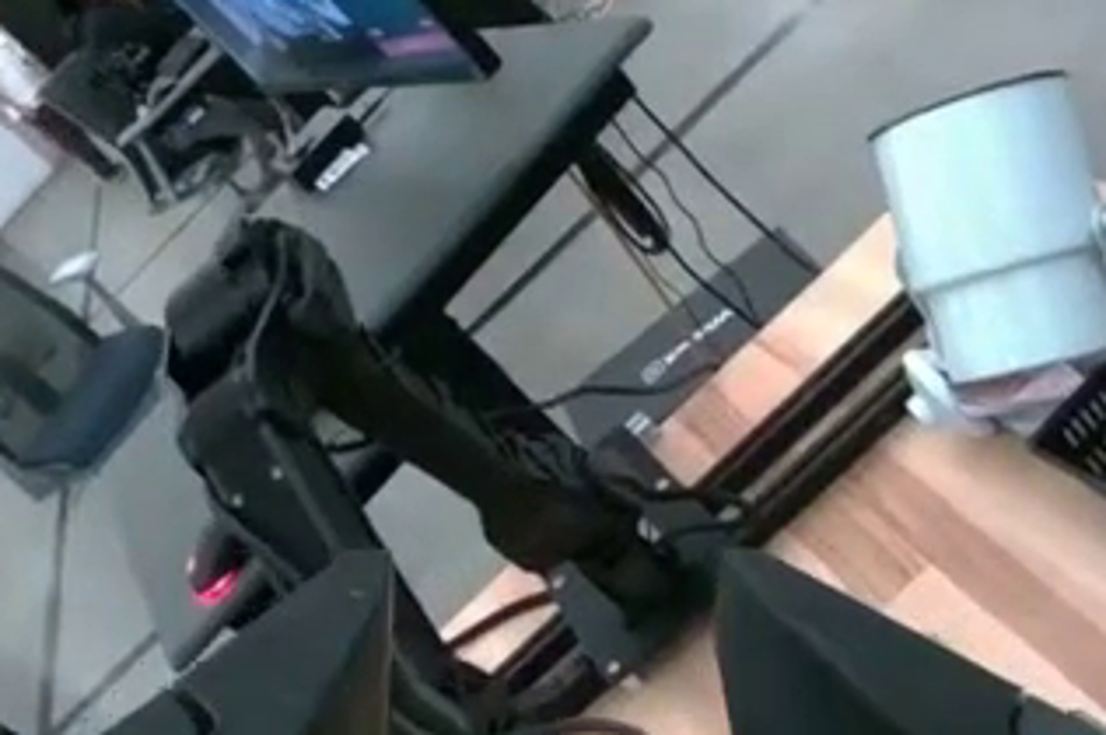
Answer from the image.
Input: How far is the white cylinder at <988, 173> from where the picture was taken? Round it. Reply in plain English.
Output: The estimated depth of the white cylinder at <988, 173> from the camera is 60 cm.
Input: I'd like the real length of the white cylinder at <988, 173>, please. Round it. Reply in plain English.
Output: Measured along its longest side, the white cylinder at <988, 173> is about 15 cm.
